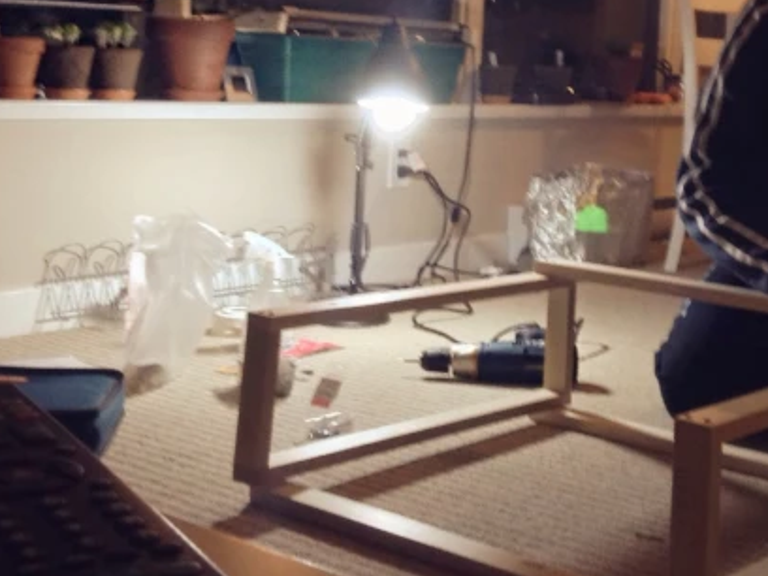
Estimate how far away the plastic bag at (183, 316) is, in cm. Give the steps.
Edge pixels: (174, 216), (160, 386)
True span ≈ 26.5 cm
Span in pixels = √((174 - 160)² + (386 - 216)²) = 171 px
Focal length ≈ 1300 px
Distance = focal length × true span / span in pixels = 1300 × 26.5 / 171 = 201.5 cm
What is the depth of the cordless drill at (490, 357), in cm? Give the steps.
Edge pixels: (418, 358), (544, 358)
True span ≈ 18.8 cm
Span in pixels = 544 - 418 = 126 px
Distance = focal length × true span / span in pixels = 1300 × 18.8 / 126 = 194.0 cm
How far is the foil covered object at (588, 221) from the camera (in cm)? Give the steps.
Edge pixels: (523, 207), (652, 207)
True span ≈ 30.7 cm
Span in pixels = 652 - 523 = 129 px
Distance = focal length × true span / span in pixels = 1300 × 30.7 / 129 = 309.4 cm
